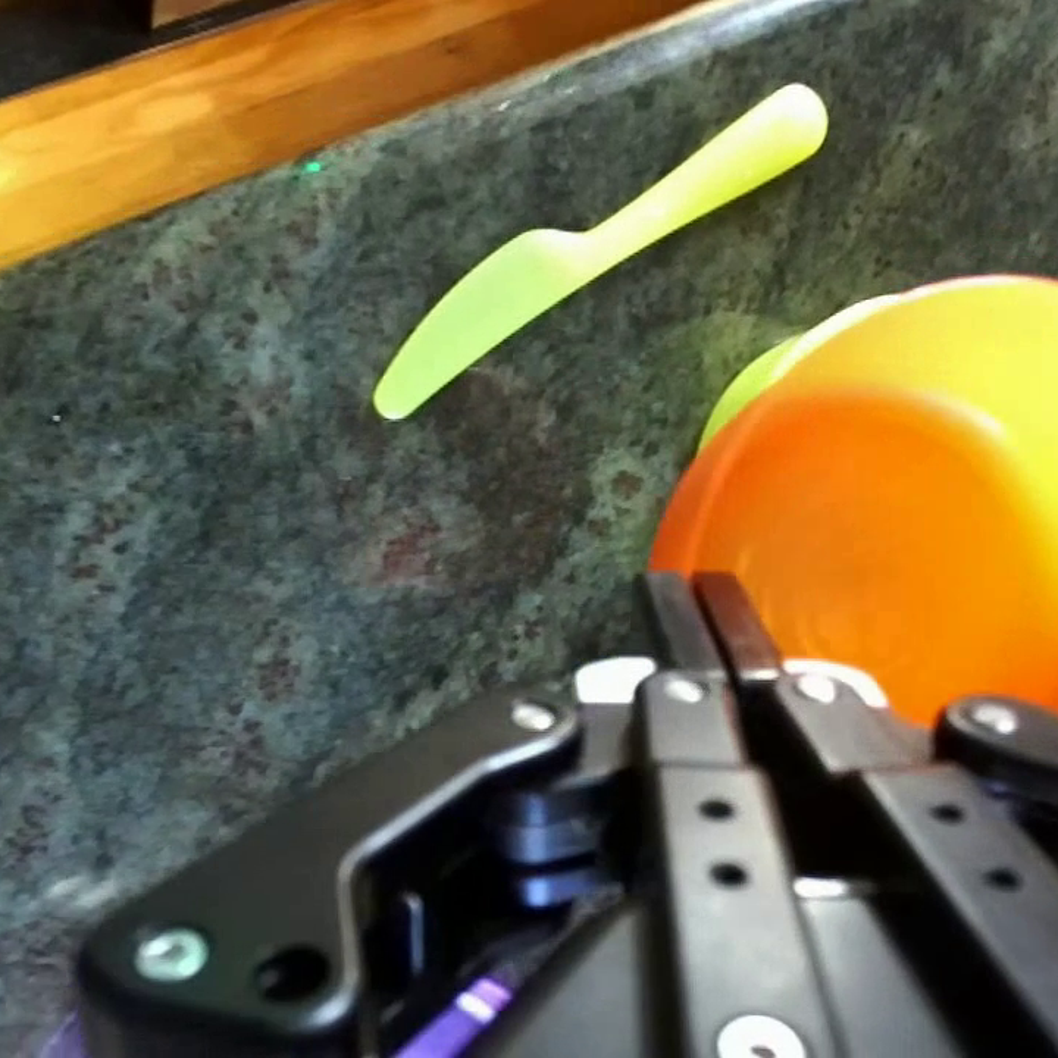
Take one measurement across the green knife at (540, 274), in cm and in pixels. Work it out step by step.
Physical span ~ 16.6 cm
Edge pixels: (380, 378), (818, 96)
Apparent span = sqrt((818 - 380)**2 + (378 - 96)**2) = 521 px
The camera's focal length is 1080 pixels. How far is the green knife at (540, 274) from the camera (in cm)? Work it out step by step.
Depth = focal length * physical span / apparent span = 1080 * 16.6 / 521 = 34.4 cm
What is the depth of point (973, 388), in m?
0.20
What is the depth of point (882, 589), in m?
0.21
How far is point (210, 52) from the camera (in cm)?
112.1
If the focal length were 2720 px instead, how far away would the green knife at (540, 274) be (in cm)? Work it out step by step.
Depth = focal length * physical span / apparent span = 2720 * 16.6 / 521 = 86.7 cm
